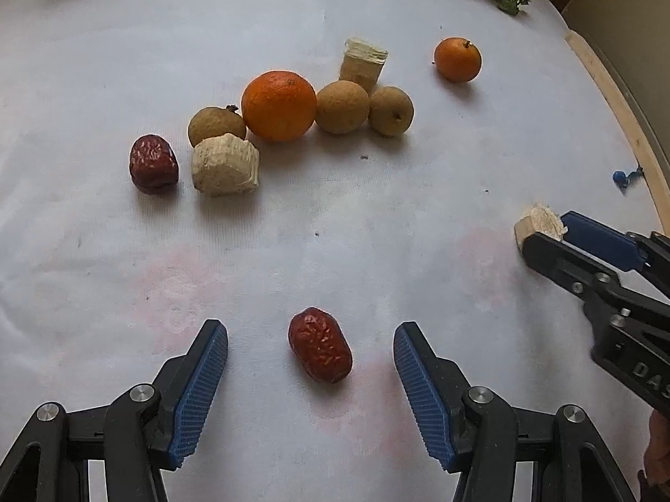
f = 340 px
From the image, the width of the red date at (318,341) is estimated at 18 mm.
As the crow flies, the red date at (318,341) to the orange at (278,104) is 96 mm.
The red date at (318,341) appears at a camera distance of 116 mm.
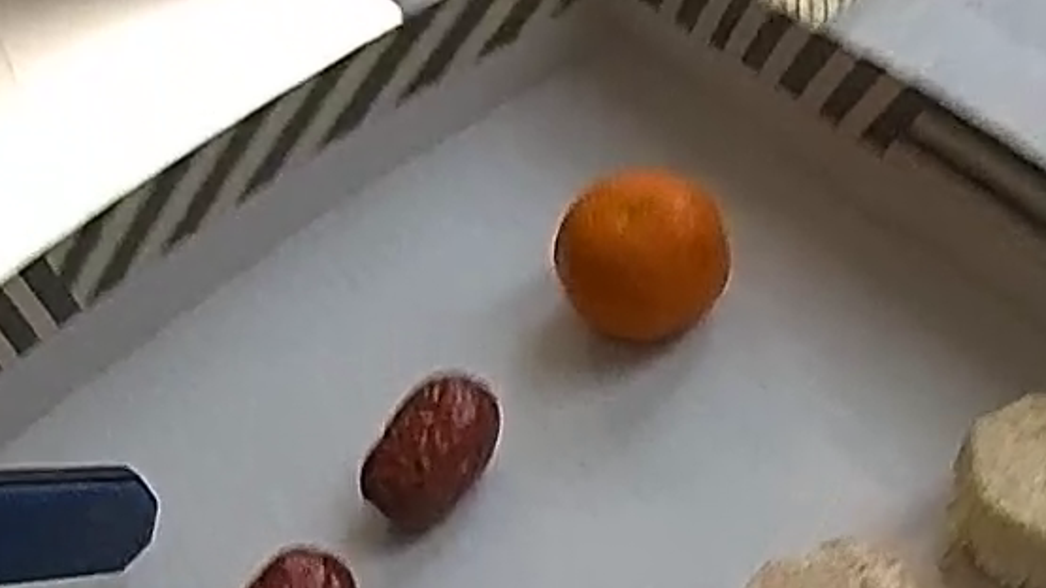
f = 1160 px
From the image, the width of the smaller orange at (641,253) is estimated at 32 mm.
The smaller orange at (641,253) appears at a camera distance of 203 mm.
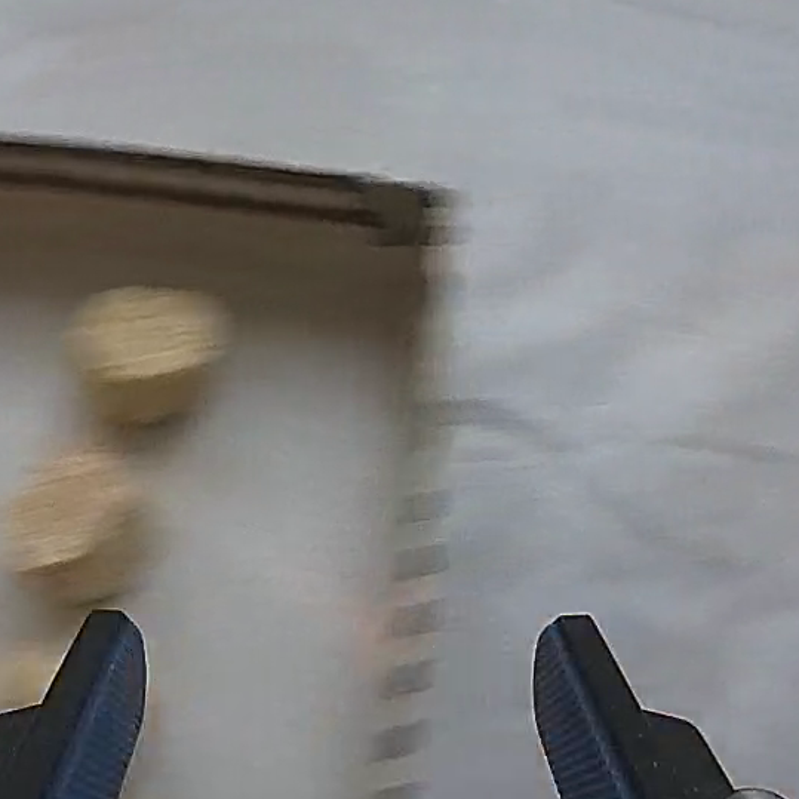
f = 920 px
From the image, the width of the beige cut chunk at (144,352) is estimated at 31 mm.
The beige cut chunk at (144,352) appears at a camera distance of 187 mm.
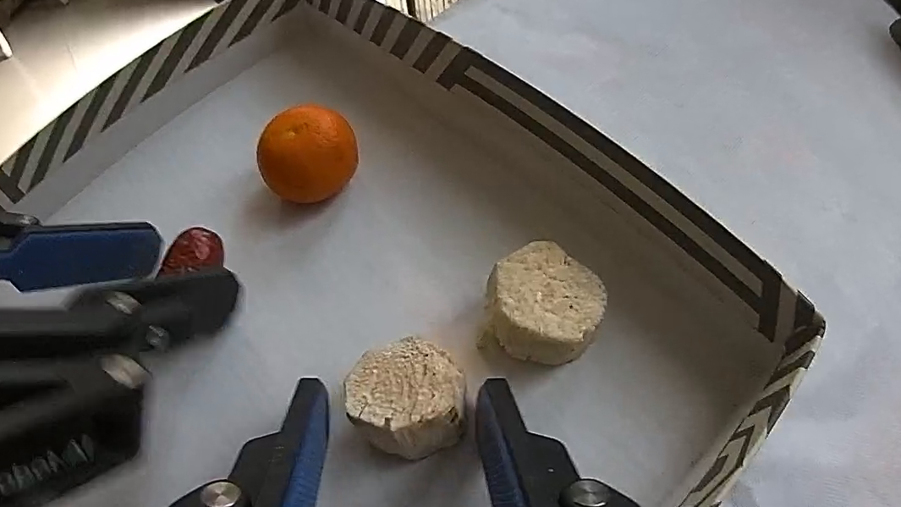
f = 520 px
From the image, the width of the pale cut chunk at (405,389) is estimated at 27 mm.
The pale cut chunk at (405,389) appears at a camera distance of 115 mm.
